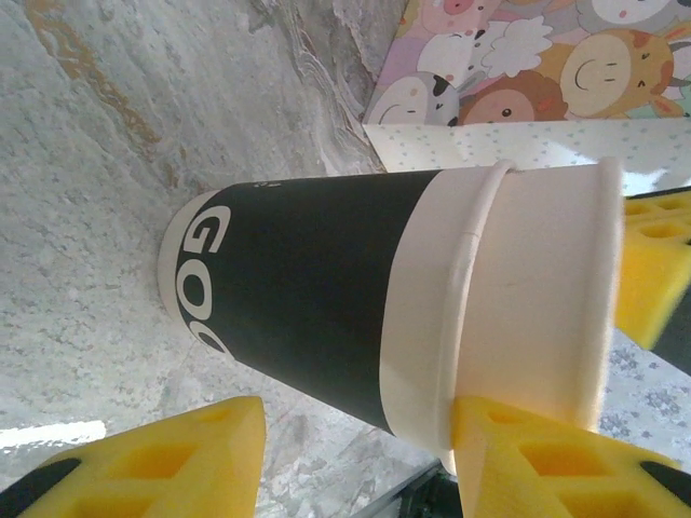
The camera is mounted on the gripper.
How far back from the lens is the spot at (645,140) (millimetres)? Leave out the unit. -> 210
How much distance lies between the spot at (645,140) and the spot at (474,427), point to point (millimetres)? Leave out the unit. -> 205
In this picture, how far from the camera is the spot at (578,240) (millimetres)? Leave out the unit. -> 83
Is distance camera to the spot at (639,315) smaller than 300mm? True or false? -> true
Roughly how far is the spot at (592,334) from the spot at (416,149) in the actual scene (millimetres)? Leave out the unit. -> 216
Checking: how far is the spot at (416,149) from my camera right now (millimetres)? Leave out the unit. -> 276
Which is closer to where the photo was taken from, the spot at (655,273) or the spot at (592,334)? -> spot at (592,334)
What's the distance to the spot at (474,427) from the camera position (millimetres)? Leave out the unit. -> 75
